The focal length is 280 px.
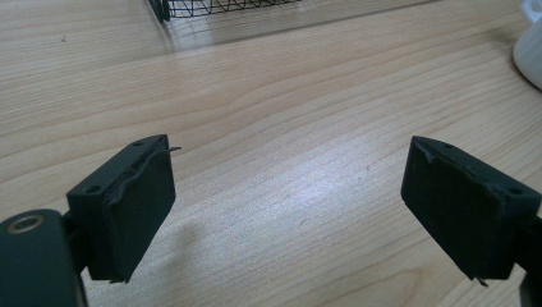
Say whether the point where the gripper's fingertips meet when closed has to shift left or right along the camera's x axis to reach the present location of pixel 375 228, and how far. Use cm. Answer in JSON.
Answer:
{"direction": "right", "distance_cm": 4.2}

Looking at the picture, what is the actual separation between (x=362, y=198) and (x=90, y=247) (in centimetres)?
12.1

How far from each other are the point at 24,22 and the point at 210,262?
7.85 inches

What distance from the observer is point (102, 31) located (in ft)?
0.610

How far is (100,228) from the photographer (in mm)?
61

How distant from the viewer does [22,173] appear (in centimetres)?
12.9

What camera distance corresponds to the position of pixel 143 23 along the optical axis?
19.6 cm

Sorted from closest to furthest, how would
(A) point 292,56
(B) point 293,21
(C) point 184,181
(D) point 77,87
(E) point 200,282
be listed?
(E) point 200,282
(C) point 184,181
(D) point 77,87
(A) point 292,56
(B) point 293,21

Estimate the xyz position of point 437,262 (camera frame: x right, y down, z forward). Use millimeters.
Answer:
(80, 52, 132)

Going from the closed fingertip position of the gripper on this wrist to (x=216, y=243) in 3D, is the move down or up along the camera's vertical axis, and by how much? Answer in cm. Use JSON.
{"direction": "down", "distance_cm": 3.8}

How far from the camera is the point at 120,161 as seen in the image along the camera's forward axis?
0.073 m

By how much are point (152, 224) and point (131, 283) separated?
0.170 ft

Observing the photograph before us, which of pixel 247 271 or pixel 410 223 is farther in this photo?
pixel 410 223

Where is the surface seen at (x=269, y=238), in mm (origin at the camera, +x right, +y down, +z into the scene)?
(-1, 39, 128)

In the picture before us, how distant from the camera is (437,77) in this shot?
207 mm

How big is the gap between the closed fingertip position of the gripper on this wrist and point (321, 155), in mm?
48

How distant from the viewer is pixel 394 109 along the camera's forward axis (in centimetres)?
18.3

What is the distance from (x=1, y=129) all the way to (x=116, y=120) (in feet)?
0.175

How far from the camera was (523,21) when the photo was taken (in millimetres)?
273

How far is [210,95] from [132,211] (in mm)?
112

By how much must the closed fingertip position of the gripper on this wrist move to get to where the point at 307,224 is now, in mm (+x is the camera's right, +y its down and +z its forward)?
(8, 32, 22)

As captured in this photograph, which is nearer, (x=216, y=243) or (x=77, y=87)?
(x=216, y=243)

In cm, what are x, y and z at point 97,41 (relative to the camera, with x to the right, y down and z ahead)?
(-11.4, -7.4, 18.0)

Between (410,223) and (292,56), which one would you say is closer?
(410,223)

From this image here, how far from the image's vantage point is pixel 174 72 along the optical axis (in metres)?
0.175

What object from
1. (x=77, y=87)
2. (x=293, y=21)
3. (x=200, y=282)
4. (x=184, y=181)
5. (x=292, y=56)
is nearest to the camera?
(x=200, y=282)

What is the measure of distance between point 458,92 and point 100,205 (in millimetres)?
230
